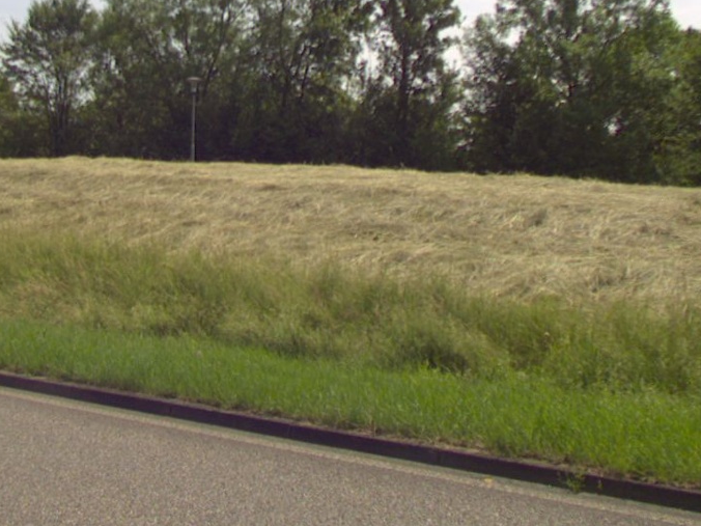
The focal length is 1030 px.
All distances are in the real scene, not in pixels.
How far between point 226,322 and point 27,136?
155 feet

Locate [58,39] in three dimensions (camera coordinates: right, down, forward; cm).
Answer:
(-1571, -1167, 5363)

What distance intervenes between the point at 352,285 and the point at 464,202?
4145 mm

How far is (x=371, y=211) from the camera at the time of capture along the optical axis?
14869mm

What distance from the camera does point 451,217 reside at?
14.1m

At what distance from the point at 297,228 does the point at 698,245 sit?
4.97m

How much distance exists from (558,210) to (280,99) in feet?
102

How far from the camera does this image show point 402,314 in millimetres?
10312

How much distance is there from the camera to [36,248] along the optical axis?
13.3 m

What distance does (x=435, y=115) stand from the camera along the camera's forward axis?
135 ft

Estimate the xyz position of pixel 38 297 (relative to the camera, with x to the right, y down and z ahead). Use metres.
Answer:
(-3.71, 0.42, 12.03)

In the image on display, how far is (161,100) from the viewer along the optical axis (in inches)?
1752

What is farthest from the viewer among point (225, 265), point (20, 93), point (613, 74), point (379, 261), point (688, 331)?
point (20, 93)

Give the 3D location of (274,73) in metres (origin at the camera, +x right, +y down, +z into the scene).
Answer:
(-3.27, -7.93, 44.41)

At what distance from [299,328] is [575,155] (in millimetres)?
31333

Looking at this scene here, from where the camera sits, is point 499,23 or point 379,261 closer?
point 379,261

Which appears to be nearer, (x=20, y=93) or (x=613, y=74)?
(x=613, y=74)

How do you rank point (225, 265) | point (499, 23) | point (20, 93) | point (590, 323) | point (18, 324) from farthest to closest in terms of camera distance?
point (20, 93) → point (499, 23) → point (225, 265) → point (18, 324) → point (590, 323)

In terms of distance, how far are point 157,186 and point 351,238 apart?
6.17 m

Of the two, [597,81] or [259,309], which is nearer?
[259,309]

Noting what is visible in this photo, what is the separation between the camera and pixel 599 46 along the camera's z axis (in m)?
42.7

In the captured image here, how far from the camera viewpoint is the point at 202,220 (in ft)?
49.7

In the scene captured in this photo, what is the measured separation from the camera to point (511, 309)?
968cm
